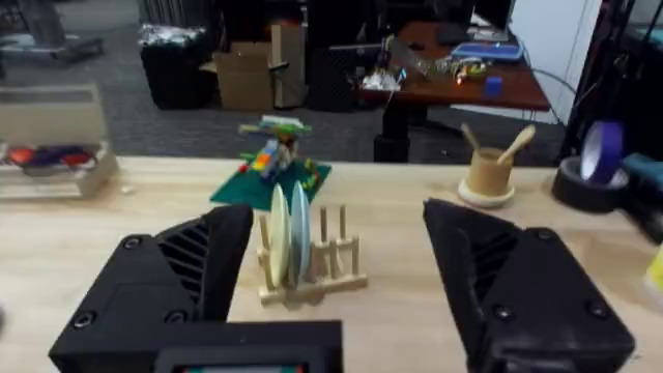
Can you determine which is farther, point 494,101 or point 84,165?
point 494,101

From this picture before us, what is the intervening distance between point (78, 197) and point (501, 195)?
677 millimetres

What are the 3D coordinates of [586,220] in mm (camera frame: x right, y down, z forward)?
(376, 59, 568)

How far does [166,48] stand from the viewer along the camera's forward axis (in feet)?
10.09

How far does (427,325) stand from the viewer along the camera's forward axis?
16.25 inches

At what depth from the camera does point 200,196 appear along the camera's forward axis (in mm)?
627

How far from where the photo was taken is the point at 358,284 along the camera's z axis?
0.45 m

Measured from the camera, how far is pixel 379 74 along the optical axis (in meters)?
1.46

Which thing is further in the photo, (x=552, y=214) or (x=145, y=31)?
(x=145, y=31)

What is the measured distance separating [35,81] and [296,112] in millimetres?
3052

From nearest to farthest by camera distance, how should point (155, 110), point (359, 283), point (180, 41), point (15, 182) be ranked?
point (359, 283) < point (15, 182) < point (180, 41) < point (155, 110)

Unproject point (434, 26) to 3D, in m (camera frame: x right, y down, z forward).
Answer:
(0.646, -1.017, 2.486)

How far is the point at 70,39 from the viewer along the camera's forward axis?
16.843ft

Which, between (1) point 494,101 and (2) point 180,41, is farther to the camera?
(2) point 180,41

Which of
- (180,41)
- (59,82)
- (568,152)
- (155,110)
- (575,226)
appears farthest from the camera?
(59,82)

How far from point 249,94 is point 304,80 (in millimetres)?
499

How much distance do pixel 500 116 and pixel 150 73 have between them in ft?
9.73

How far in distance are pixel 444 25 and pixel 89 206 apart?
91.71 inches

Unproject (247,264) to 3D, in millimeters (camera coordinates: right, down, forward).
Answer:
(-115, 109, 492)

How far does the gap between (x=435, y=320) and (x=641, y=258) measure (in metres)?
0.31

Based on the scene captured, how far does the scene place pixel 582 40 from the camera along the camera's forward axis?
9.507 ft

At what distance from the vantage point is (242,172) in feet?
2.25

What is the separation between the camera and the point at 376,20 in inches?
134.82
